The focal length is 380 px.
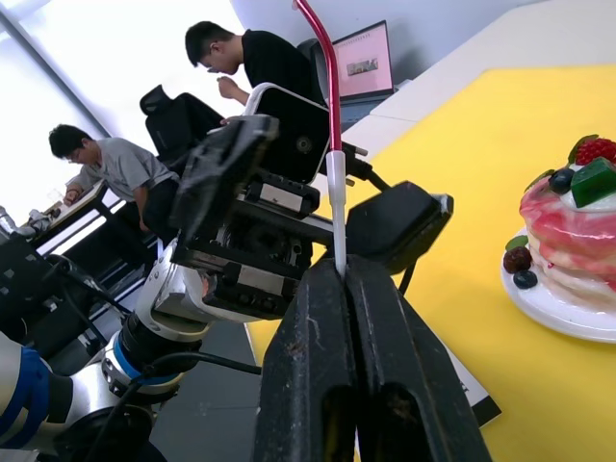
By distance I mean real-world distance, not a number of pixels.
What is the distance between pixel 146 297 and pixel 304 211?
0.177 meters

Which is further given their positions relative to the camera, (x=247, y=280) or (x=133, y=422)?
(x=133, y=422)

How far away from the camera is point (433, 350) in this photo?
6.6 centimetres

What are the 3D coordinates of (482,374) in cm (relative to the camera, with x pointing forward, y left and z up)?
(23.1, -10.9, -9.2)

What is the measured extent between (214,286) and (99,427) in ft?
0.700

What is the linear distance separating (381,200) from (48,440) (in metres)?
0.292

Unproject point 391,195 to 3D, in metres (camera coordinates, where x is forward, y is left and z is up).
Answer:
(0.147, -0.033, 0.012)

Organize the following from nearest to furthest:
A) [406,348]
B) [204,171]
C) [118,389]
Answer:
[406,348] < [204,171] < [118,389]

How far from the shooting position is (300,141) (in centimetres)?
19.5

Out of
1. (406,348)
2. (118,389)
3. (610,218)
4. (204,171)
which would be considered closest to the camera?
(406,348)

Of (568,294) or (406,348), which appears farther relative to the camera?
(568,294)

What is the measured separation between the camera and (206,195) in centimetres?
14.2

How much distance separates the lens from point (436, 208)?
13.0 cm

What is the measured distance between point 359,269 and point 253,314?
0.091 m

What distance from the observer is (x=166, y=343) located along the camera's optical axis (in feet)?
0.945

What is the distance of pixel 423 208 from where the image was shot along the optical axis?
127mm

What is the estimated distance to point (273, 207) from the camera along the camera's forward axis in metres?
0.164

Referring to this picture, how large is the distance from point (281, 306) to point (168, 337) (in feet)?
0.533

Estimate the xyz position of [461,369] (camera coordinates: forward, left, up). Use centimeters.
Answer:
(23.0, -9.5, -8.8)

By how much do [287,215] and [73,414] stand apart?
24.6 centimetres

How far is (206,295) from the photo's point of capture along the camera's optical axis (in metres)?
0.159

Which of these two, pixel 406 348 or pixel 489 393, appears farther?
pixel 489 393

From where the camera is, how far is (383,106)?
0.756 m
